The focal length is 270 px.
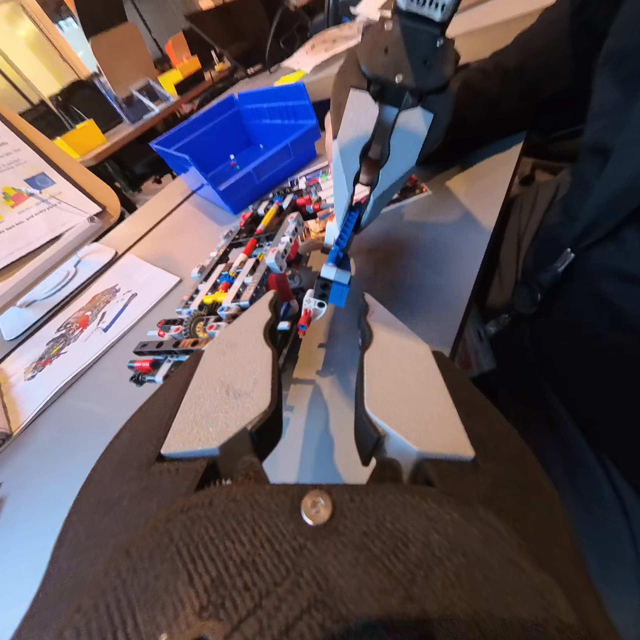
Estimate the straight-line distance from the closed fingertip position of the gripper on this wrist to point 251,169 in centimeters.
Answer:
34.9

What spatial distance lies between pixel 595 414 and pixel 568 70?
1.057ft

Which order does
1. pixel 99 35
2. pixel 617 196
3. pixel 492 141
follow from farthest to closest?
pixel 99 35 → pixel 492 141 → pixel 617 196

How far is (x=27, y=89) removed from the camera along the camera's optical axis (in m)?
4.674

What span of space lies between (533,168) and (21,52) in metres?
8.110

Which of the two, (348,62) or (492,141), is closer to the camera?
(348,62)

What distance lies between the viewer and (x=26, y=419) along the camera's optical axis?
300 mm

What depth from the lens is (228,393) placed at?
0.253 ft

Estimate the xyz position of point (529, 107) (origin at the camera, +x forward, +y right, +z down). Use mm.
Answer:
(289, 225, -228)

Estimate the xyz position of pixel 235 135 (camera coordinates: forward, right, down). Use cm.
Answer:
(61.6, -19.3, -42.3)

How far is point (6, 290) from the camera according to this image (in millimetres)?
376

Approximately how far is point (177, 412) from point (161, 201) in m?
0.716

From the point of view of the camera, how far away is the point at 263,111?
529mm

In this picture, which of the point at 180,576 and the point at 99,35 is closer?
the point at 180,576

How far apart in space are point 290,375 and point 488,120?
1.149 feet

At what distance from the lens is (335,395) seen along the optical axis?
0.650ft

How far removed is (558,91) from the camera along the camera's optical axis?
0.275 meters

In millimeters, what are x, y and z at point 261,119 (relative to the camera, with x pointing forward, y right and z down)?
(552, -120, -411)

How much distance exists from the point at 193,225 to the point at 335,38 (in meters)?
0.447

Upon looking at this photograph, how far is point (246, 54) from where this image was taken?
28.27 inches

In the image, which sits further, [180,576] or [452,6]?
[452,6]

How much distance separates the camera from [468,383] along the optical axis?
8.1cm

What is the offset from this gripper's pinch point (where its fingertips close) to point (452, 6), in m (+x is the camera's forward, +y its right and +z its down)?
(0.026, 0.088, -0.193)

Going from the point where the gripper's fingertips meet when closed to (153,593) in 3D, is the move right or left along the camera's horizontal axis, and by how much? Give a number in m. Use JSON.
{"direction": "left", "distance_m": 0.025}

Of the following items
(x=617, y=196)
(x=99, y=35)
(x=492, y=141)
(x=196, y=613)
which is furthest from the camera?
(x=99, y=35)

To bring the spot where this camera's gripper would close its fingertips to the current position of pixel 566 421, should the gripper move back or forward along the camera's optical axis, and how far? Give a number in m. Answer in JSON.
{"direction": "forward", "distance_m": 0.061}

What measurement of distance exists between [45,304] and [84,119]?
2.409 metres
